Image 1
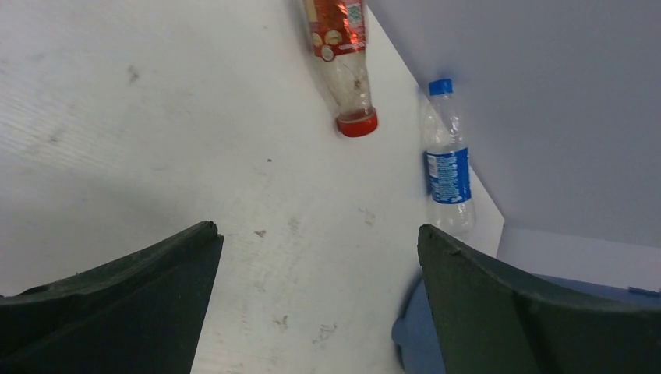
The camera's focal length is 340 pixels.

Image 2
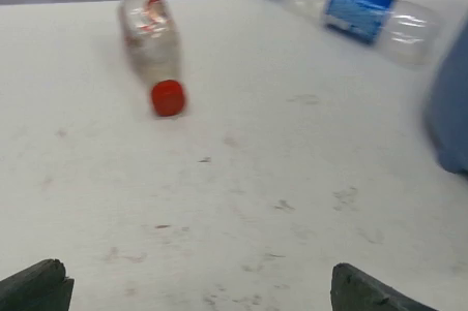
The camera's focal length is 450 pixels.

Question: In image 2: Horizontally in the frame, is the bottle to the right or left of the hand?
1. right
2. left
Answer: 2.

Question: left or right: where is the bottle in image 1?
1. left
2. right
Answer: 2.

